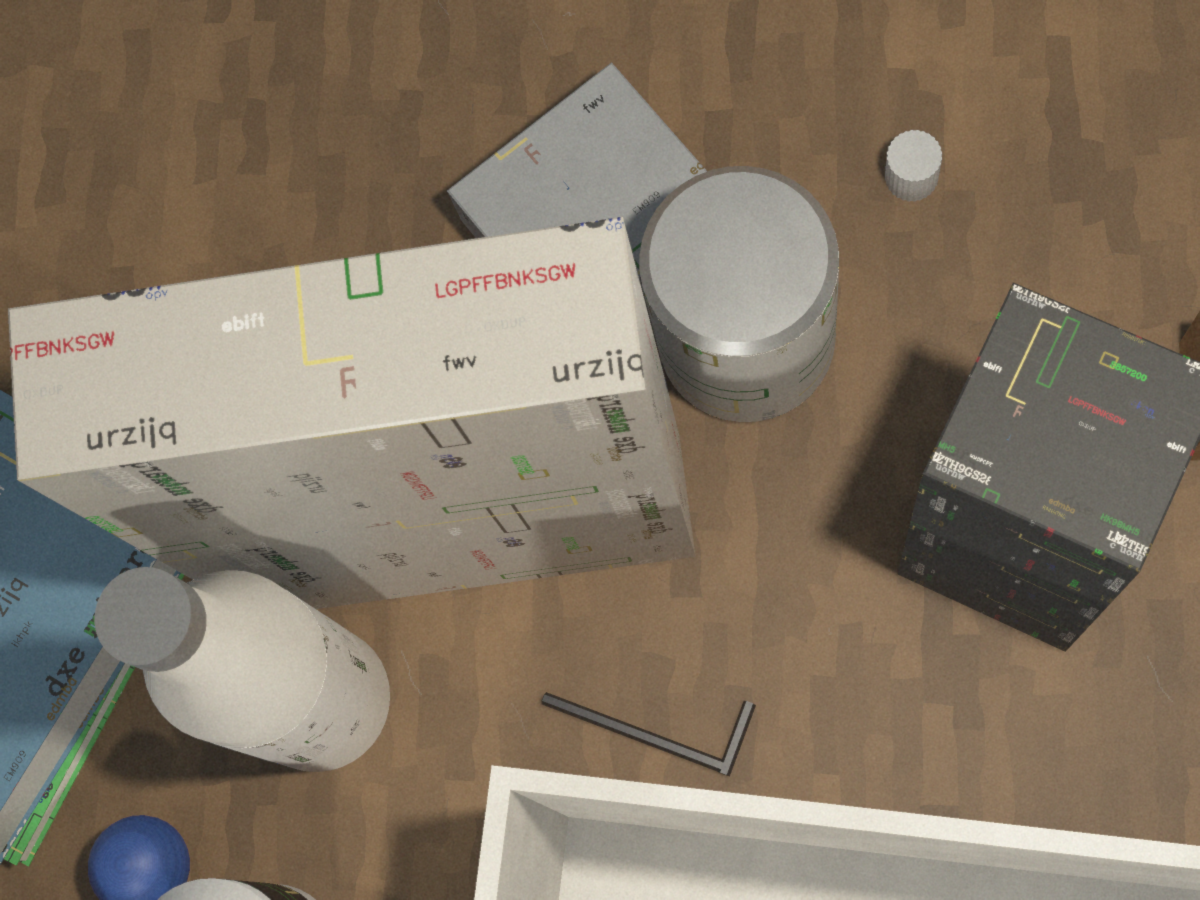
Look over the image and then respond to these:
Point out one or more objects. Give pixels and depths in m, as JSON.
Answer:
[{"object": "box", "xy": [1053, 469], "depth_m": 0.644}]

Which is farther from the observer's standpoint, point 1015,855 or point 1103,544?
point 1015,855

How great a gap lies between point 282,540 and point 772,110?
1.008 ft

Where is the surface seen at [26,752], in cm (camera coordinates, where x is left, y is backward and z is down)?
(22.5, -80.4, 11.9)

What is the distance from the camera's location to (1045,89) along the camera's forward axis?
2.870 feet

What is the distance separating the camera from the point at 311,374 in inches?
23.29

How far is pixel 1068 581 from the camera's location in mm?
696

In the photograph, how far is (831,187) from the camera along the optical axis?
87.4cm

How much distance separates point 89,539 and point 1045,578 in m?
0.376

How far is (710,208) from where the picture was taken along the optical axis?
2.497ft

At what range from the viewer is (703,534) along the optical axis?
33.29 inches

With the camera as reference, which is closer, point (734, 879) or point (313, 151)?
point (734, 879)

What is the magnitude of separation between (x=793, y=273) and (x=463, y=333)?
199 mm

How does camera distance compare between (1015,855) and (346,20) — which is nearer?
(1015,855)

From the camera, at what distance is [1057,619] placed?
0.766 meters

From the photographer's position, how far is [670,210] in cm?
76.3

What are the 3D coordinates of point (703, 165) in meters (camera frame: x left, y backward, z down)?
(-0.045, -0.882, -0.122)

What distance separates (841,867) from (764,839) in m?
0.032
